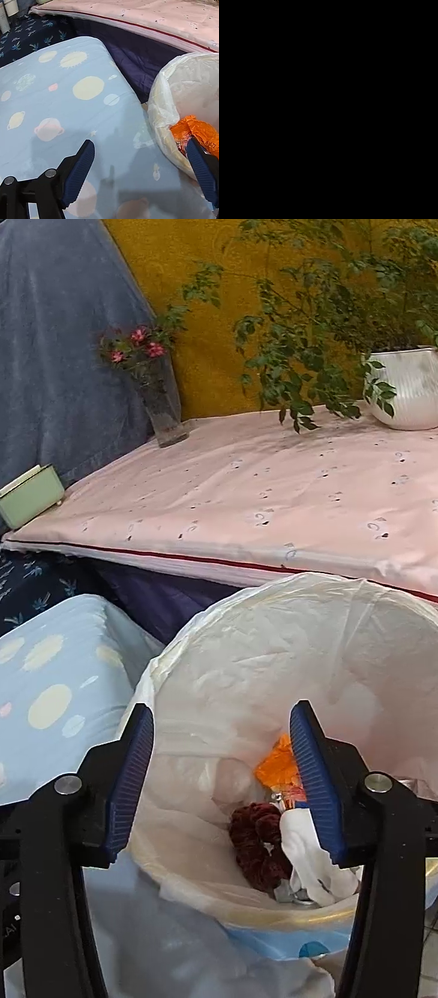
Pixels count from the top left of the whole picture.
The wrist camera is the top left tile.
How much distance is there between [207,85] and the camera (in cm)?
29.3

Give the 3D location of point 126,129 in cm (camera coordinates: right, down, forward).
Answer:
(2.2, 2.6, 20.7)

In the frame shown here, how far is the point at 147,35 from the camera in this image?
1.127 ft

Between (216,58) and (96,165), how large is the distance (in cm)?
28.1

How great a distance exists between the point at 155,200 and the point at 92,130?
120 mm

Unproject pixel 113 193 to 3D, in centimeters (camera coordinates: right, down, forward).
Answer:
(0.0, 9.4, 16.1)

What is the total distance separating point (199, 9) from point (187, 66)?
323 mm

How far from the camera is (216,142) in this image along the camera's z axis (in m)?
0.287

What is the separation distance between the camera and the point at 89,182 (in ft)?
0.568

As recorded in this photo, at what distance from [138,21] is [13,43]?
0.553 meters

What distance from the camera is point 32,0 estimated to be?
28.54 inches

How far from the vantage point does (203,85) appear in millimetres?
296

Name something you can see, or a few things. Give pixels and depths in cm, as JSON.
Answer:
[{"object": "blue cloth", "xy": [35, 116], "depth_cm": 24.7}]

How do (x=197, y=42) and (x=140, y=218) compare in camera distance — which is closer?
(x=140, y=218)

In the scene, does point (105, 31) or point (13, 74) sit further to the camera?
point (105, 31)

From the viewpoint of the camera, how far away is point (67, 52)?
0.356 metres

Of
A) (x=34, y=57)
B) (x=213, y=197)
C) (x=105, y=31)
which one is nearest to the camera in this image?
(x=213, y=197)

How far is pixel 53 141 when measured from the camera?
0.214 metres
